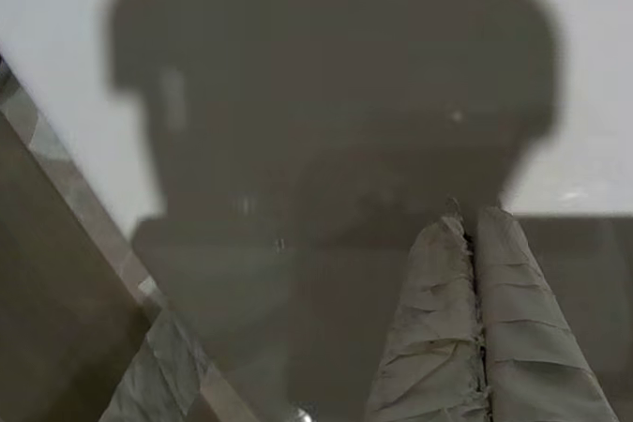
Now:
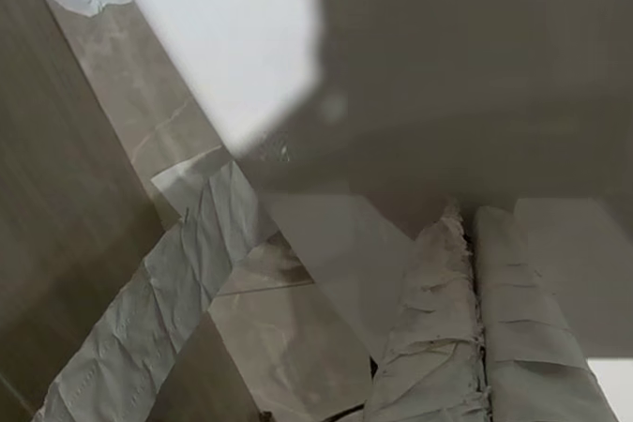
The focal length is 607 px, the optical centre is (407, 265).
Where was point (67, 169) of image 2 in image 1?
[67, 287]
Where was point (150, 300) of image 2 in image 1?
[156, 369]
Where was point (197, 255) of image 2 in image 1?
[190, 331]
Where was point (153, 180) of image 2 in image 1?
[139, 287]
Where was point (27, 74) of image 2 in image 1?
[25, 215]
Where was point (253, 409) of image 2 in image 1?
out of view
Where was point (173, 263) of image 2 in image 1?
[169, 338]
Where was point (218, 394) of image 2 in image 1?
out of view
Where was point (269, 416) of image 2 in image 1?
out of view
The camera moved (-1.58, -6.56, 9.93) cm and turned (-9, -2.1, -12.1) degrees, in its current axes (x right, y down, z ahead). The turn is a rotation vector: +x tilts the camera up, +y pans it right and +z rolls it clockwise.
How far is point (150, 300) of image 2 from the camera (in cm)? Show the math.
Same point in image 1: (156, 369)
Lens distortion: small
Without the rotation = (156, 369) rotated by (9, 2.1, 12.1) degrees = (177, 221)
Shift in y = 221 - 300 = -79 px
Pixels from centre = 221 - 265 = -44 px
Depth = (focal length * move down - pixels from centre * move ahead) / shift = (607 * (-6.56) - (-44) * 9.93) / (-79) = (-3981.92 - (-436.92)) / (-79) = -3545 / (-79) = 44.9 cm
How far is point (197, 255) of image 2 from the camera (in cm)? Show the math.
Same point in image 1: (190, 331)
Lens distortion: small
Without the rotation = (190, 331) rotated by (9, 2.1, 12.1) degrees = (216, 192)
Shift in y = 192 - 255 = -63 px
Pixels from centre = 192 - 265 = -73 px
Depth = (focal length * move down - pixels from centre * move ahead) / shift = (607 * (-6.56) - (-73) * 9.93) / (-63) = (-3981.92 - (-724.89)) / (-63) = -3257.03 / (-63) = 51.7 cm
